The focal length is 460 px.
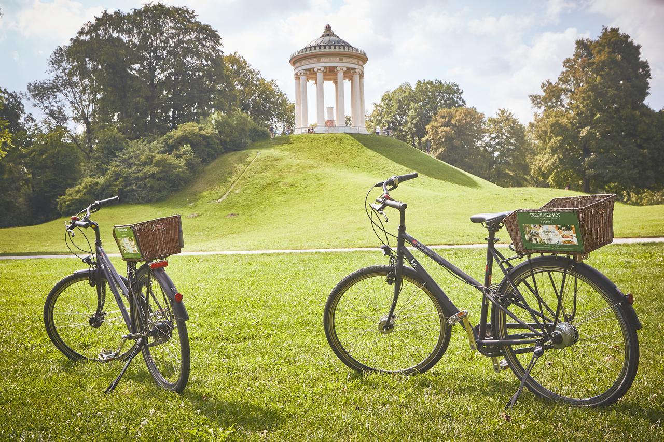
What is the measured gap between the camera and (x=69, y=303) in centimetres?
486

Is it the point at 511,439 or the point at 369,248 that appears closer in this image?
the point at 511,439

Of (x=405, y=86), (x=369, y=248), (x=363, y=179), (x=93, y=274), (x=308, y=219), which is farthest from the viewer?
(x=405, y=86)

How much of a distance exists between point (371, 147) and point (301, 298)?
1519 inches

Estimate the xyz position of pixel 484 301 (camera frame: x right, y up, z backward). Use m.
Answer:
(1.27, -0.67, -3.84)

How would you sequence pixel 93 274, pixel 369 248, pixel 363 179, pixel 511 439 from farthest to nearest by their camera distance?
1. pixel 363 179
2. pixel 369 248
3. pixel 93 274
4. pixel 511 439

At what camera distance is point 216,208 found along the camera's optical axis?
31484 millimetres

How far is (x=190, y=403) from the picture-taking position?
368 centimetres

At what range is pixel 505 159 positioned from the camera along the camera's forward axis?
175 feet

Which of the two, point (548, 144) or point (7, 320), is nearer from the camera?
point (7, 320)

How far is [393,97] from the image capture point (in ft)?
222

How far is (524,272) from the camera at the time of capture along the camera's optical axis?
3637mm

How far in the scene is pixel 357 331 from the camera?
436 cm

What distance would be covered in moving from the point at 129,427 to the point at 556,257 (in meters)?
3.38

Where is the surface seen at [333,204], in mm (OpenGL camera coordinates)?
(82, 1045, -29109)

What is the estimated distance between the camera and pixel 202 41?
45406 mm

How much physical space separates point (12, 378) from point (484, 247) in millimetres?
12272

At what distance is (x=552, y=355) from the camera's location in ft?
12.7

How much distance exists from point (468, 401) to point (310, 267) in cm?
762

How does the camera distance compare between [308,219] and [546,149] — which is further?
[546,149]

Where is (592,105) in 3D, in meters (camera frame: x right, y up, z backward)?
(20.54, 9.09, -36.50)

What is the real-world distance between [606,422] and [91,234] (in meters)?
29.0

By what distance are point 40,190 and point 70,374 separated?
37.5 meters
